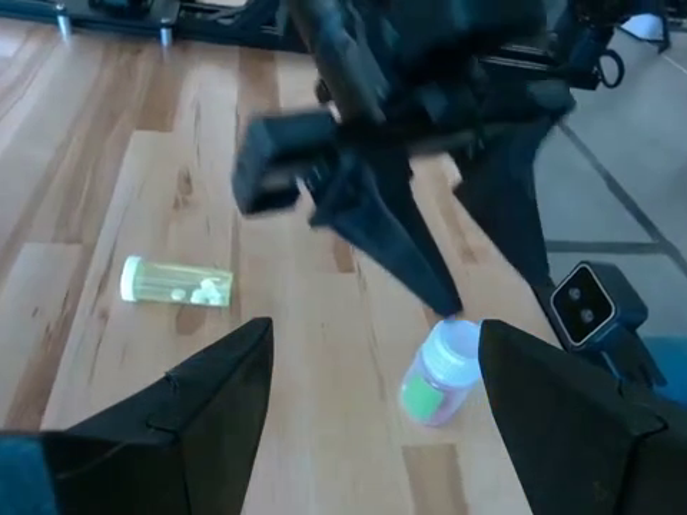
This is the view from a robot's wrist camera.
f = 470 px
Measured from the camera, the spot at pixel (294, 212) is 36.5 cm away.
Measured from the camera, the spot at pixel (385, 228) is 19.2 cm away.
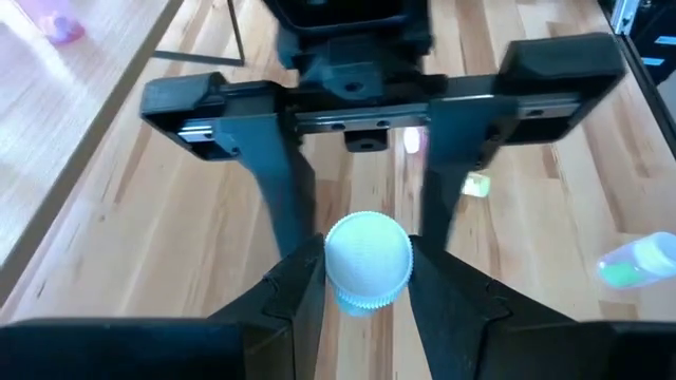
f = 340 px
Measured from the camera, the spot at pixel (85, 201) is 32.5 cm away.
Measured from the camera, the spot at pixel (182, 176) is 34.2 cm away.
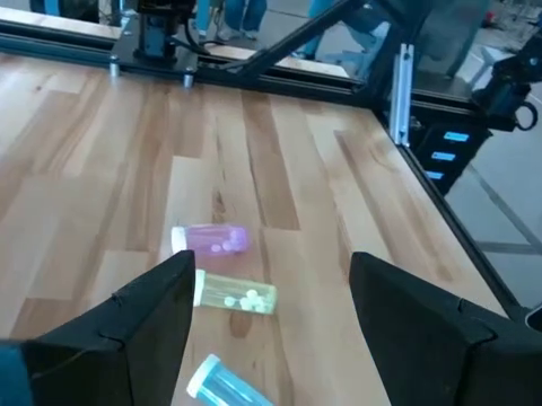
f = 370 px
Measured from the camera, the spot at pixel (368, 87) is 60.4 cm away.
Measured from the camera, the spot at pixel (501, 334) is 6.4 cm away.
